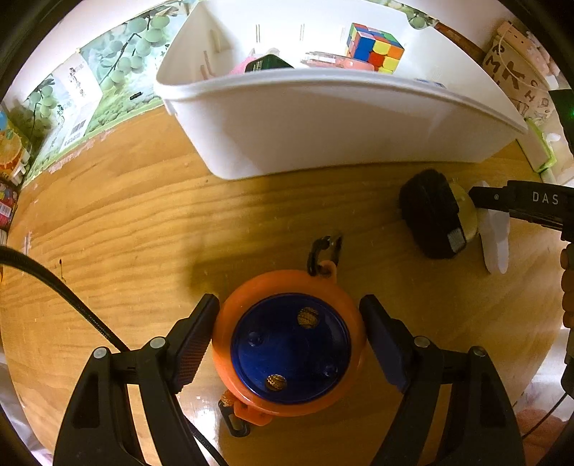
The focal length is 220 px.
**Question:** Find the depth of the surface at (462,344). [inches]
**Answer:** That's 4.8 inches.

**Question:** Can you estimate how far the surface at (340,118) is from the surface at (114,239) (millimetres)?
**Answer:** Roughly 173 millimetres in a straight line.

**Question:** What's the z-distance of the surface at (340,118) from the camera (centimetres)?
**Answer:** Estimated at 9.8 centimetres.

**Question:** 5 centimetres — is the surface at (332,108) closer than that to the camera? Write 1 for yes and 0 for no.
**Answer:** 0

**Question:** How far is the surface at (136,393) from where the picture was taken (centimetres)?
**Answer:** I'd say 10.0 centimetres.

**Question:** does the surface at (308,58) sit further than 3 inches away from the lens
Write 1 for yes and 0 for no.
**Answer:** 1

